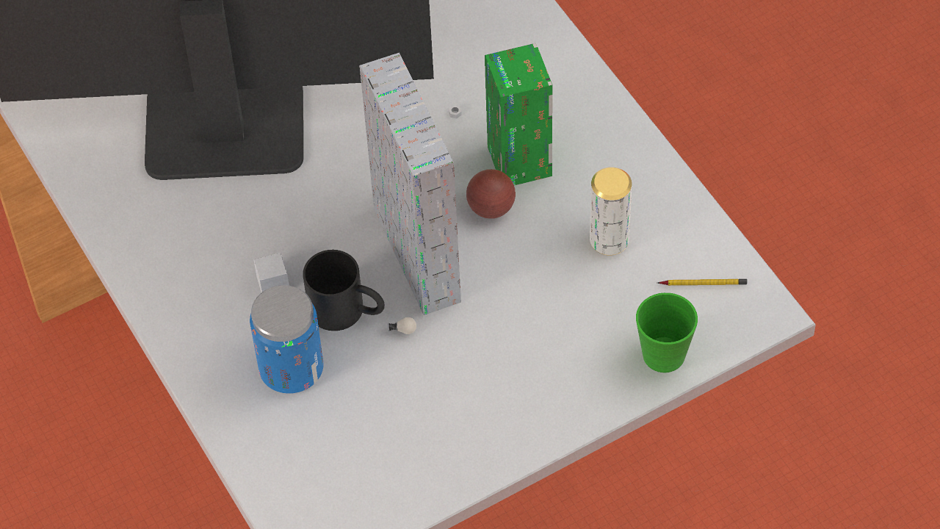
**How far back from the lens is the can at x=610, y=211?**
3.1 m

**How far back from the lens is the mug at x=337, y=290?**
3.2 m

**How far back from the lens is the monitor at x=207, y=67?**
3.2 m

